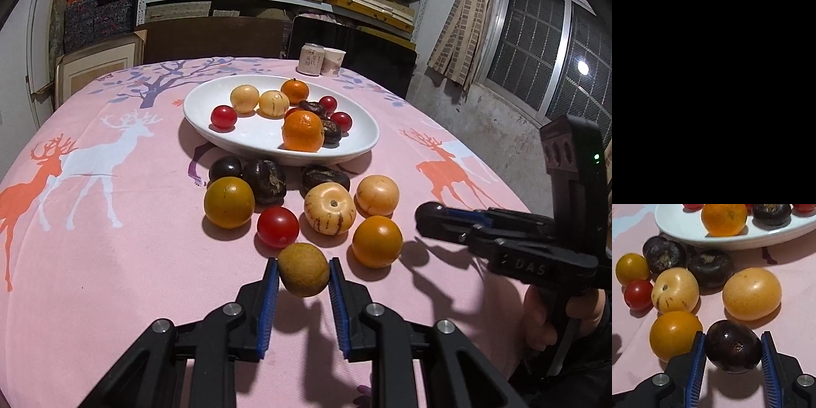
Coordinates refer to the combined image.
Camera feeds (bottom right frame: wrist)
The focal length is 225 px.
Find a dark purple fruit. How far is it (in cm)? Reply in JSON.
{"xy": [733, 351], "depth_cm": 10.5}
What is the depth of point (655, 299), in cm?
17.0
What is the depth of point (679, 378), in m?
0.08
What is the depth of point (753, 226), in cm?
24.2
